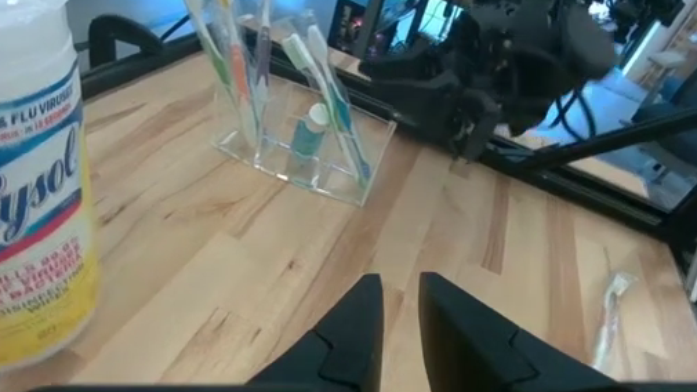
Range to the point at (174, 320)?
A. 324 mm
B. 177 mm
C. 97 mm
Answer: A. 324 mm
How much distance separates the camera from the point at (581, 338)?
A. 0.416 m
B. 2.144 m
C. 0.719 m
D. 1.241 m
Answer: A. 0.416 m
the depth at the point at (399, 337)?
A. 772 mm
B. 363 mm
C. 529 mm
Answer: B. 363 mm
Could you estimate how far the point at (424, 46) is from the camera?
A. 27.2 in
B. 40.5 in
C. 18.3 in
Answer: C. 18.3 in
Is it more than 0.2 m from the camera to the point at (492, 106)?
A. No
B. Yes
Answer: B. Yes
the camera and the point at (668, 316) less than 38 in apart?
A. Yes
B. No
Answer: A. Yes
